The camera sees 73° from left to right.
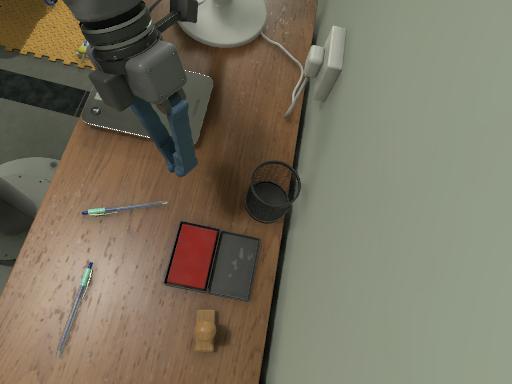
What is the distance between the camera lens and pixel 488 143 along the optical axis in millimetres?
174

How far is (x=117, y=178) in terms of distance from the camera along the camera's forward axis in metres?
0.628

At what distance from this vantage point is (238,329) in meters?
0.566

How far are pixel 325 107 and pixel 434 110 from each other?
0.358m

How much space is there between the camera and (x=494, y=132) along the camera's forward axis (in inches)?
6.77

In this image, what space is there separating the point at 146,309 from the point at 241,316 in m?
0.153

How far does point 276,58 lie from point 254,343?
1.923ft

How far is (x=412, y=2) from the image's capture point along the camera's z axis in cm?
31.1

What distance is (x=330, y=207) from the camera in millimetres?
424

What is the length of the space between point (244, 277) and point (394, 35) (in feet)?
1.385

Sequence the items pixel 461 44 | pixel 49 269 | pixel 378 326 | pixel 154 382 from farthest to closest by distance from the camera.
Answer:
pixel 49 269 > pixel 154 382 > pixel 378 326 > pixel 461 44

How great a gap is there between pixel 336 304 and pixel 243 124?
45.6 centimetres

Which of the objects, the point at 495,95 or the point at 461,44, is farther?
the point at 461,44

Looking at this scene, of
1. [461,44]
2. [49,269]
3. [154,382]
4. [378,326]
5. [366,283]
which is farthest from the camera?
[49,269]

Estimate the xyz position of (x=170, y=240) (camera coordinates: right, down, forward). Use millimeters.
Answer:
(-148, 84, 602)

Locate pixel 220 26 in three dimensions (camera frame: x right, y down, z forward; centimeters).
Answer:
(-7.7, -35.9, 75.4)

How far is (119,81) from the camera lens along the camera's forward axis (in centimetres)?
33.1

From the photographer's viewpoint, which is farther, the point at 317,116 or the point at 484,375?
the point at 317,116

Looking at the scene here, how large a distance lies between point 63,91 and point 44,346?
1.362m

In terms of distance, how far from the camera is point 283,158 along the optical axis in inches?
27.15

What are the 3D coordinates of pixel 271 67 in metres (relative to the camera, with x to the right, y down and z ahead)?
(0.034, -0.274, 0.766)

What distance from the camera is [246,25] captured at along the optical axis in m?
0.770

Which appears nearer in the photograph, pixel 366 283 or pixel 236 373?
pixel 366 283
